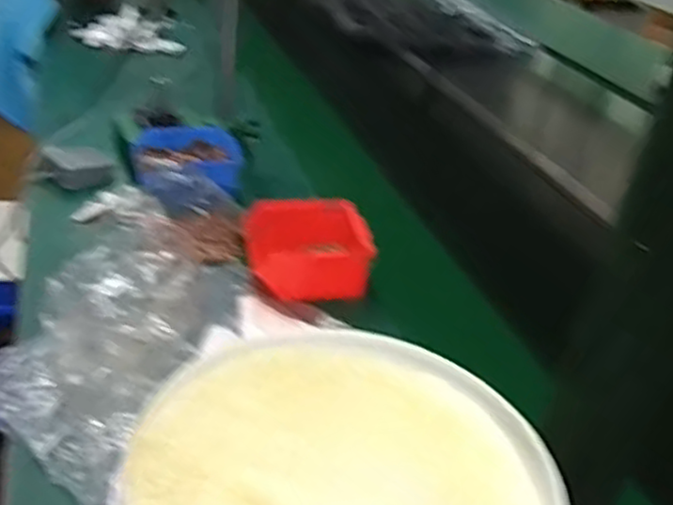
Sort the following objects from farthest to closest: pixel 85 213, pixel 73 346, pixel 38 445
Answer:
1. pixel 85 213
2. pixel 73 346
3. pixel 38 445

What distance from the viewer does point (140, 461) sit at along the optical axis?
0.371m

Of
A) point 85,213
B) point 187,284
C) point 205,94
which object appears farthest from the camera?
point 205,94

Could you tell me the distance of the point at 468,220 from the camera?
5.474 ft

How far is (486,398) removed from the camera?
446mm

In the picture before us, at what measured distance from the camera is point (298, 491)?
0.395 m

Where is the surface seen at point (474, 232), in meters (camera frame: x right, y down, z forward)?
(0.310, -0.044, 1.670)

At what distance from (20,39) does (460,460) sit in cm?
154.3

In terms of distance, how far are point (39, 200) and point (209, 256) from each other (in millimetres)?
283

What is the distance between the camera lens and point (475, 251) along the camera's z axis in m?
1.683

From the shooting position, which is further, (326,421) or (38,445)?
(38,445)

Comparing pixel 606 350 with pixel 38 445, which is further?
pixel 38 445

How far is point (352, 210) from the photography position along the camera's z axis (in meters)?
0.885

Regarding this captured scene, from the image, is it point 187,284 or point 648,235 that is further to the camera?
point 187,284

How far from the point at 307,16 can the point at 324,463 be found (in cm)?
165.5

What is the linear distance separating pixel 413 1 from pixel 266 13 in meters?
0.619

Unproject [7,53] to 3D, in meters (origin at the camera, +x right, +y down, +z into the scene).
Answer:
(-0.729, -0.439, 1.584)

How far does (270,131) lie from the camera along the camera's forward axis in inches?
47.46

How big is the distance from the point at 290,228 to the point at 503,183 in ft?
2.943

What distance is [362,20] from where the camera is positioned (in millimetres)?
1915

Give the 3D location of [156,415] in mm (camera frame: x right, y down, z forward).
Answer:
(-100, 90, 402)

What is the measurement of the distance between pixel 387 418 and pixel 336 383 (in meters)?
0.040

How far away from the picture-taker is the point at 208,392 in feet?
1.426
